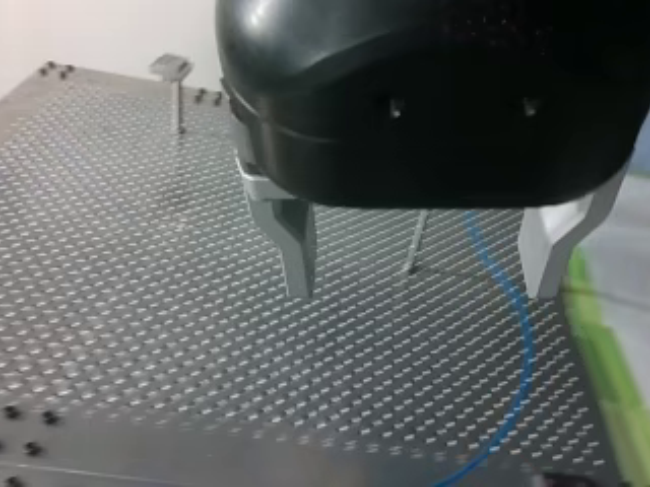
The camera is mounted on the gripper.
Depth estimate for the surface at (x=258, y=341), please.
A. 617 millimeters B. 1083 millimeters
A
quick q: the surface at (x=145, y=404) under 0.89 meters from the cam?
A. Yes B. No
A
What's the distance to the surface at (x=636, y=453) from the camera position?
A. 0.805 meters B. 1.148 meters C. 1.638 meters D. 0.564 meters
D
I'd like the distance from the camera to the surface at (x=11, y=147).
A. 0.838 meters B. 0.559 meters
A
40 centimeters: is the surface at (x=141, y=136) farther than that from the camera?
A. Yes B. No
A
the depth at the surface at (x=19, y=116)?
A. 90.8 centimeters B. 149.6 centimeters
A
